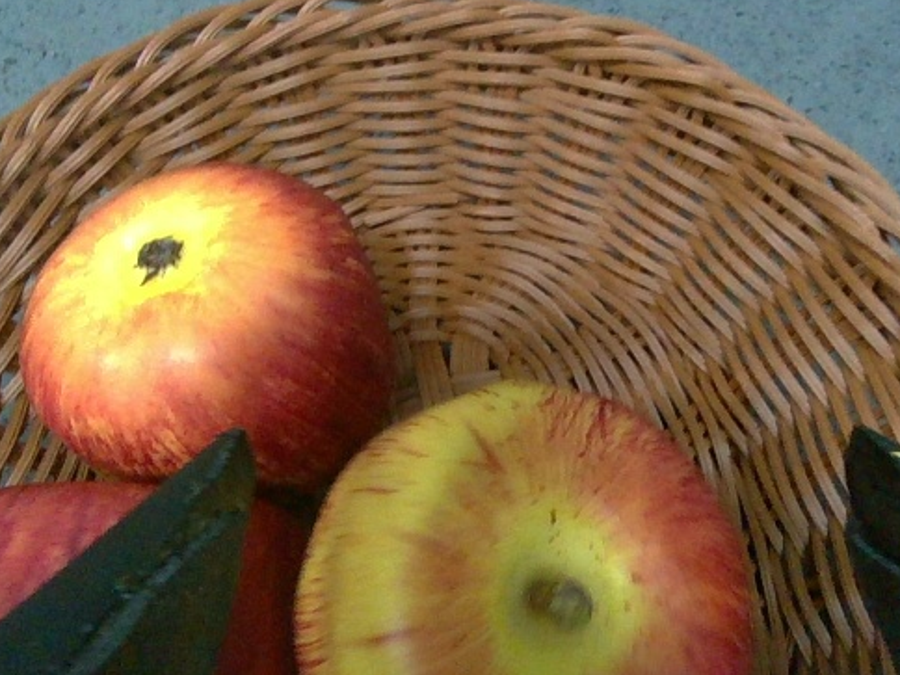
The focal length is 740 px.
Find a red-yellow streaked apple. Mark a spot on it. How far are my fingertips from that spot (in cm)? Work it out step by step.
Where the fingertips would meet: at (534, 440), depth ≈ 10.2 cm
Red-yellow streaked apple: at (527, 573), depth ≈ 11.2 cm
Ahead = object depth - fingertip depth = 11.2 - 10.2 = 1.0 cm
Right of the fingertips ≈ 0.0 cm
Down from the fingertips ≈ 2.3 cm
Straight-line distance = sqrt(ahead^2 + right^2 + down^2) = sqrt(1.0^2 + 0.0^2 + 2.3^2) = 2.5 cm
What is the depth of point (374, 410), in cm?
15.0
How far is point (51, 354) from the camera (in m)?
0.13
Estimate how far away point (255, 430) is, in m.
0.13
